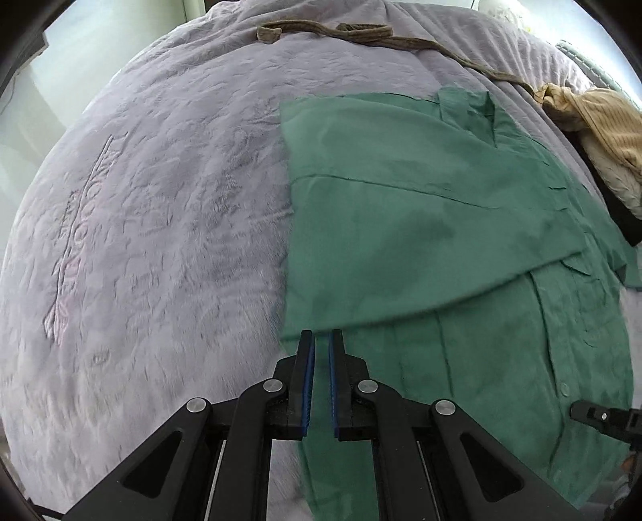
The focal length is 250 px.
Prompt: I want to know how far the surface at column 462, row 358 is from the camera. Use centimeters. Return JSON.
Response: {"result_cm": 14.1}

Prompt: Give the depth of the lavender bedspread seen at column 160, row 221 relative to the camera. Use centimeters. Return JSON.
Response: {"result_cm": 16.3}

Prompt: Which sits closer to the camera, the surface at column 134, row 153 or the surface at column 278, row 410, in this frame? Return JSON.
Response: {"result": "surface at column 278, row 410"}

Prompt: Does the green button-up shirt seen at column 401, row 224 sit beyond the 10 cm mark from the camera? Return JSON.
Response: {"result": true}

